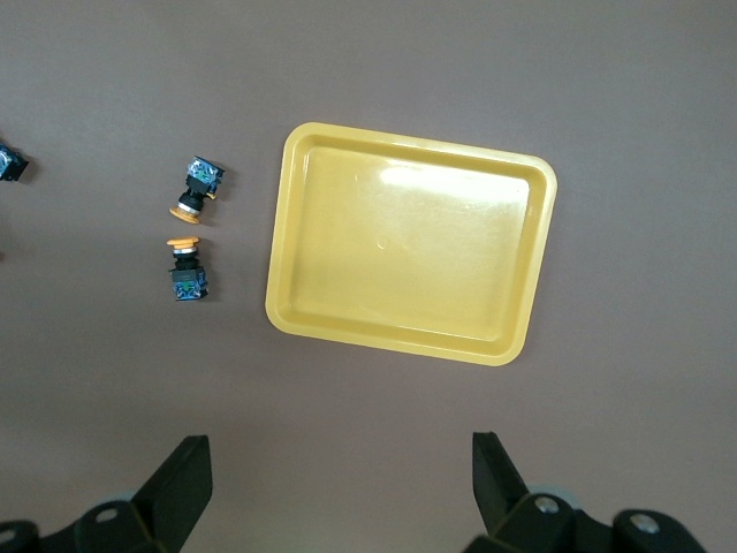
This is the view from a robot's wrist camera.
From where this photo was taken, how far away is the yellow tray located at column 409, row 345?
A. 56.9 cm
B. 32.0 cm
A. 56.9 cm
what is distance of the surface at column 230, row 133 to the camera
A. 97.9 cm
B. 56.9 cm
B. 56.9 cm
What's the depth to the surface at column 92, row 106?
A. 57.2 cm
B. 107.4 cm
A. 57.2 cm
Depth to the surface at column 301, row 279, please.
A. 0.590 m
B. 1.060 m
A. 0.590 m
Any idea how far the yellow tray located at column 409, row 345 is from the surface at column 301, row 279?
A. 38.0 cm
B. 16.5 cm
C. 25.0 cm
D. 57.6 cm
B. 16.5 cm
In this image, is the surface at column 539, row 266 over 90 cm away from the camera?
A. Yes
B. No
B. No
